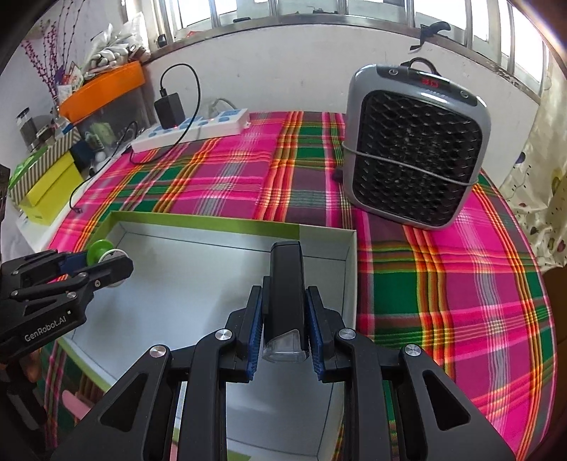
Q: Compare the depth of the surface at [99, 249] and the surface at [125, 287]; which is closer to the camera?
A: The surface at [99, 249].
Q: Compare the depth of the heater located at [416, 149] and the surface at [215, 74]; which is closer to the camera?
A: The heater located at [416, 149].
Q: Compare the depth of the surface at [189, 289] and the surface at [282, 167]; which is closer to the camera?
A: The surface at [189, 289].
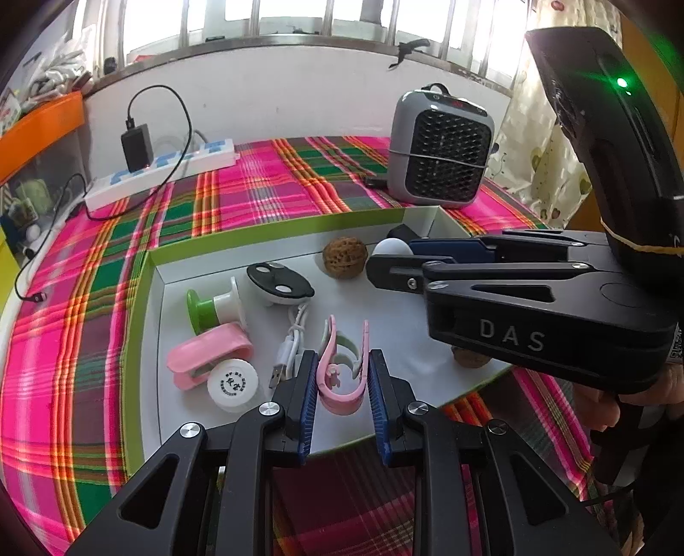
Q: Compare the depth of the surface at [290, 454] and the surface at [431, 264]; which is closer to the camera?
A: The surface at [290, 454].
Q: Compare the depth of the surface at [460, 325] and the surface at [399, 354]; which is closer to the camera?
A: The surface at [460, 325].
